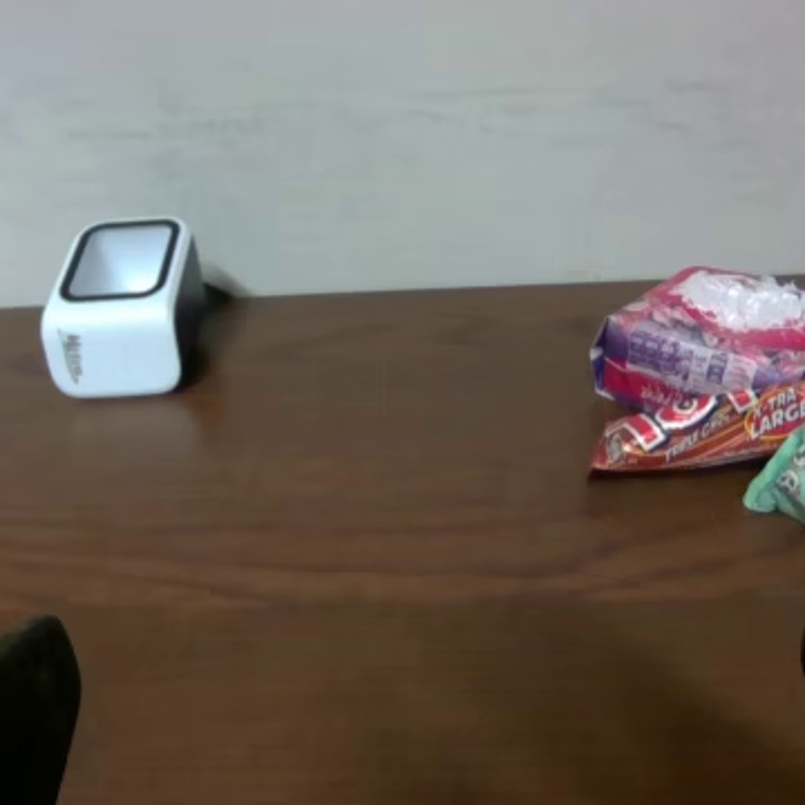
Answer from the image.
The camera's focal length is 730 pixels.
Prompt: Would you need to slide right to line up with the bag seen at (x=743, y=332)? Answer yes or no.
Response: Yes.

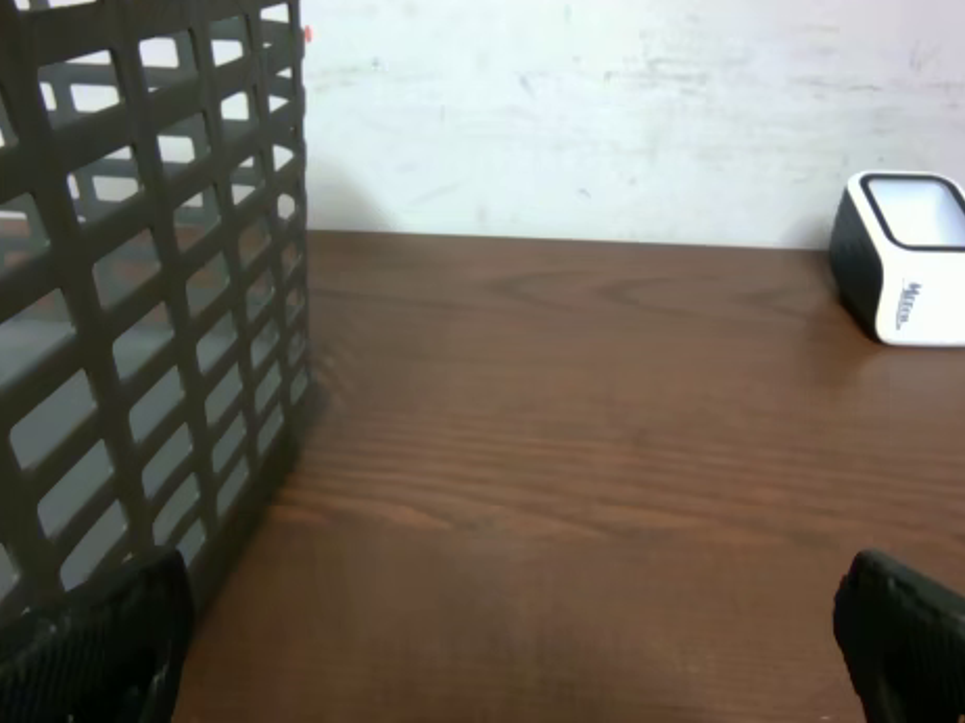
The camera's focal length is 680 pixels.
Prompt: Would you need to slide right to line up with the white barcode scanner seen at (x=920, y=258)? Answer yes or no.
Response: Yes.

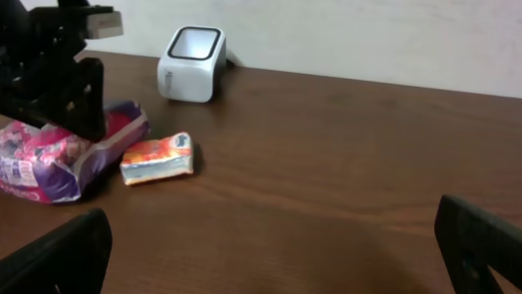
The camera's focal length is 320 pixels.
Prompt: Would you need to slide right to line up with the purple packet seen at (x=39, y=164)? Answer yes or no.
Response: No.

